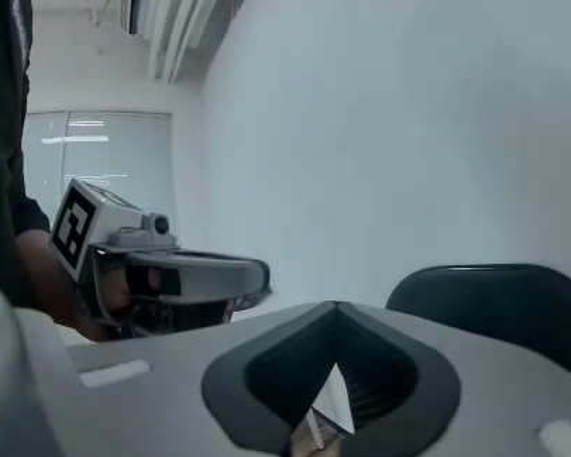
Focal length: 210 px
Query: How far off is the point at (441,151) from whoever took this picture? A rough figure will do.
Result: Close to 13 inches.
Query: Is a chair in the frame? Return a boolean.
Result: true
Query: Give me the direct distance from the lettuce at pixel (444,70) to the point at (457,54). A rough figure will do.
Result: I can't spot any lettuce.
